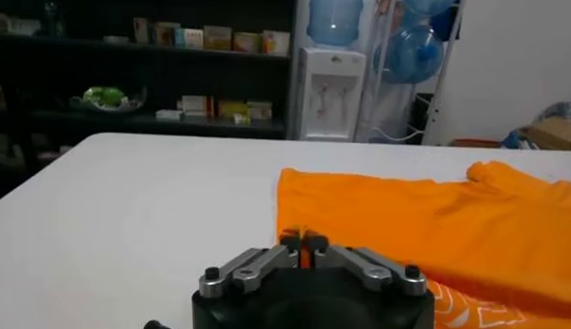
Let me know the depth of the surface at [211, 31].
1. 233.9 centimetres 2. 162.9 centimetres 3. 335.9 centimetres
2
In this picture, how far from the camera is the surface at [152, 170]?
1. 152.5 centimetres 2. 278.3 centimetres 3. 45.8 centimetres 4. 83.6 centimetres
3
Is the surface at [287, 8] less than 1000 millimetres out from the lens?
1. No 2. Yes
1
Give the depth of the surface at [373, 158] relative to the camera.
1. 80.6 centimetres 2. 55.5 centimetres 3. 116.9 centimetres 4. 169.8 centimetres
2
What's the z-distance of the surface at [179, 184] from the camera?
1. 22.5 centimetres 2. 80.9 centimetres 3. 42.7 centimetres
3
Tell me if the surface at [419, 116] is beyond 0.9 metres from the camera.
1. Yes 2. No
1
